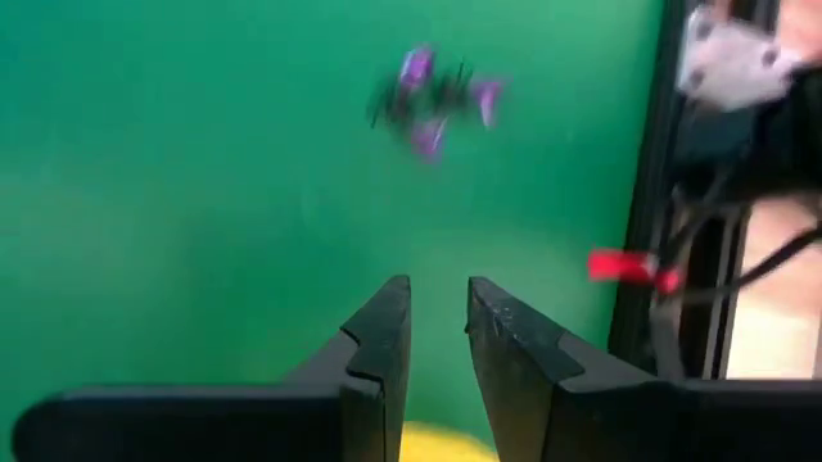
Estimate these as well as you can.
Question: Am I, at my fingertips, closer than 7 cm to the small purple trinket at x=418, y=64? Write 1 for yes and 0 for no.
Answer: 0

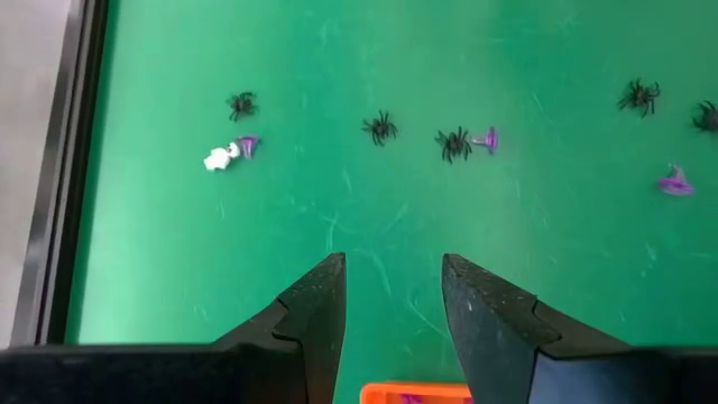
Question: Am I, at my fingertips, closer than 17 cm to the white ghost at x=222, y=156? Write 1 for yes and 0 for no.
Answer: 0

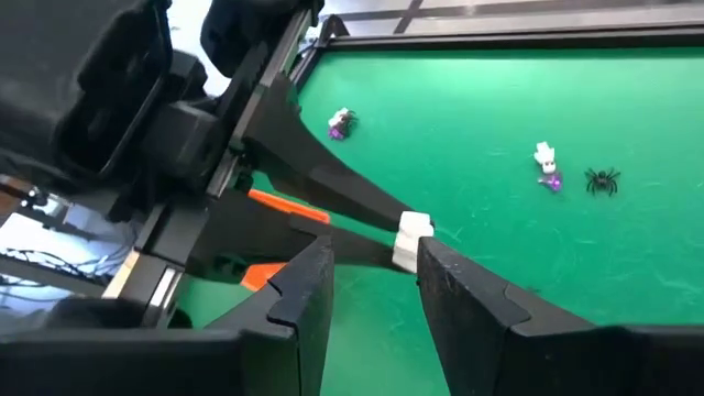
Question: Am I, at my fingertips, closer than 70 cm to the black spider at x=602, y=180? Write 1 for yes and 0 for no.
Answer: 1

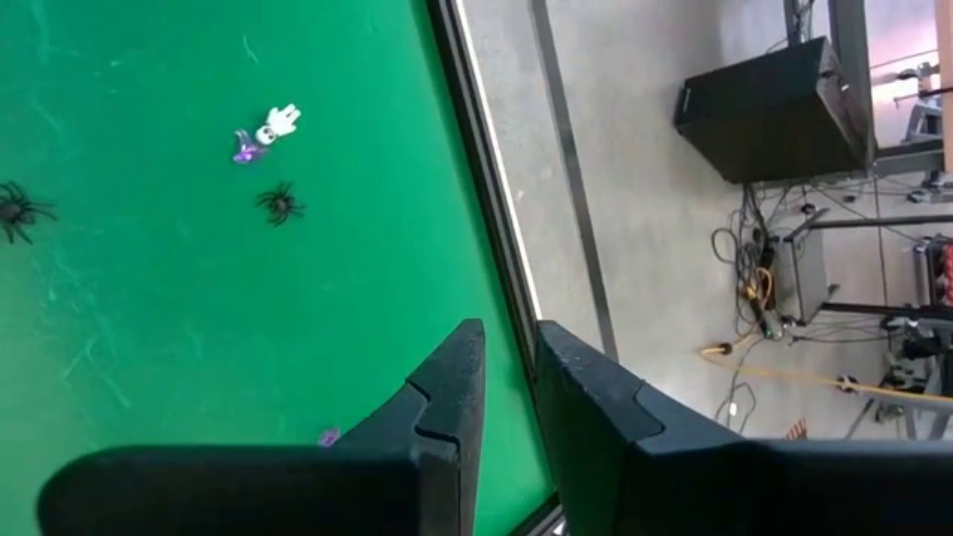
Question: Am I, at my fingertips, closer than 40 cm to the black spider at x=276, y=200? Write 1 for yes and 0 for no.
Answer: 1

